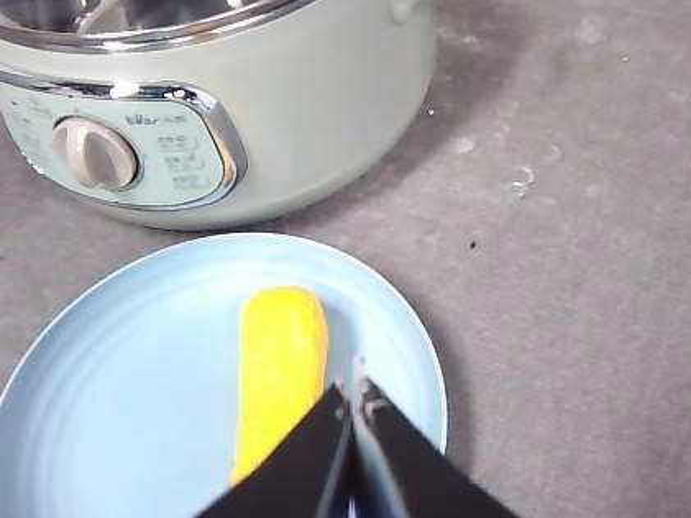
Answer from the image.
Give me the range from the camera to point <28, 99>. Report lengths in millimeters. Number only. 331
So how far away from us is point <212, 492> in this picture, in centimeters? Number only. 32.0
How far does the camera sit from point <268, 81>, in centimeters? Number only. 32.0
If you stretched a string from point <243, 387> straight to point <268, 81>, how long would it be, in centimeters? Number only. 13.4
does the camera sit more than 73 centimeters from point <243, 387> No.
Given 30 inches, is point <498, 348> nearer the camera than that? Yes.
